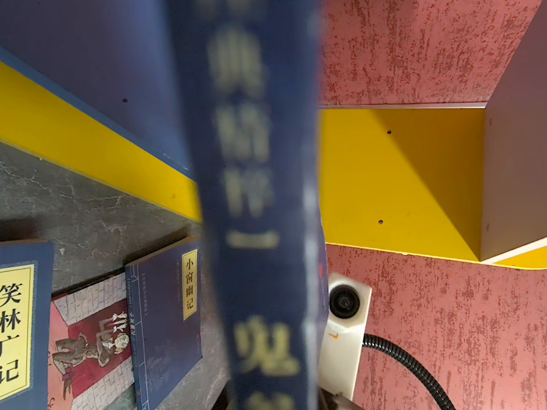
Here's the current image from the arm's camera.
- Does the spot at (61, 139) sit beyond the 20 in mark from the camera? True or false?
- false
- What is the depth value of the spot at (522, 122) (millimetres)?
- 297 mm
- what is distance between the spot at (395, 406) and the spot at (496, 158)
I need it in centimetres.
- 61.6 cm
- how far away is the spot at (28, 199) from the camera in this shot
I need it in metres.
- 0.269 m
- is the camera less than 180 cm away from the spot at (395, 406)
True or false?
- true
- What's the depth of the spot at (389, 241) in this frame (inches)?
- 17.1 in
